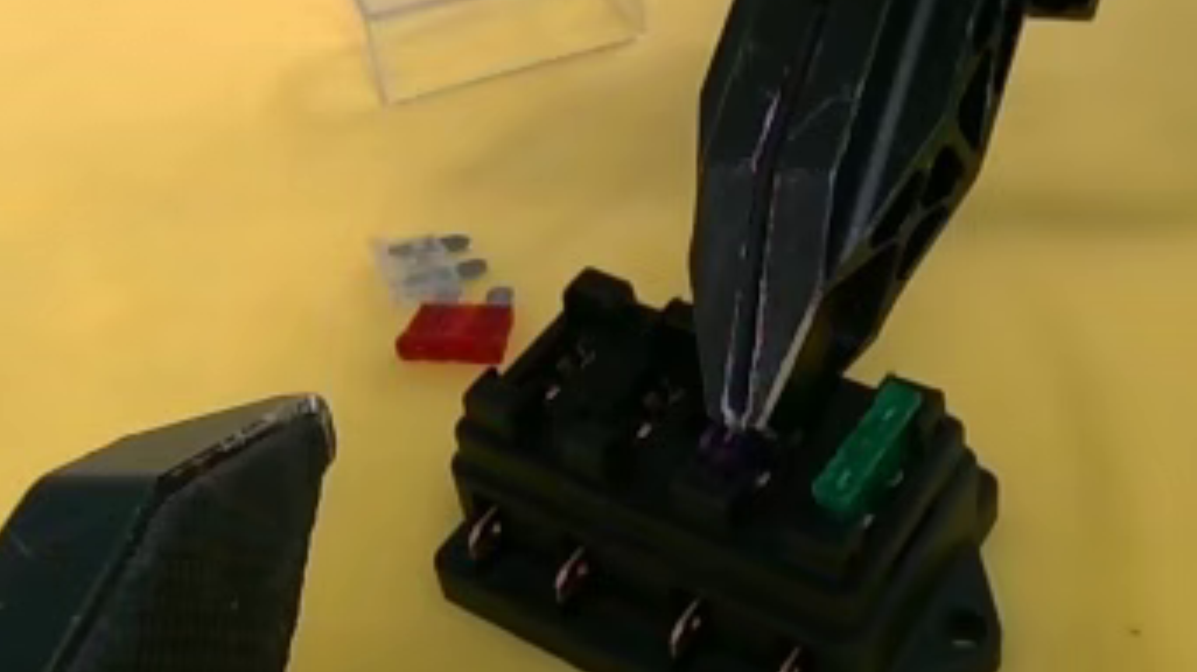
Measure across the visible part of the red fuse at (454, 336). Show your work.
Actual size: about 1.9 cm
Edge pixels: (400, 336), (509, 336)
Apparent size = 509 - 400 = 109 px
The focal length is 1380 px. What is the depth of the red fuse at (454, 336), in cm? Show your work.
Distance from the camera = focal length * actual size / apparent size = 1380 * 1.9 / 109 = 24.1 cm
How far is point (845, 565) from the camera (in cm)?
16.1
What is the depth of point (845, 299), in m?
0.156
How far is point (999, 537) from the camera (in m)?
0.200
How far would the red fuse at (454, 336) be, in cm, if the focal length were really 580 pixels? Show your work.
Distance from the camera = focal length * actual size / apparent size = 580 * 1.9 / 109 = 10.1 cm
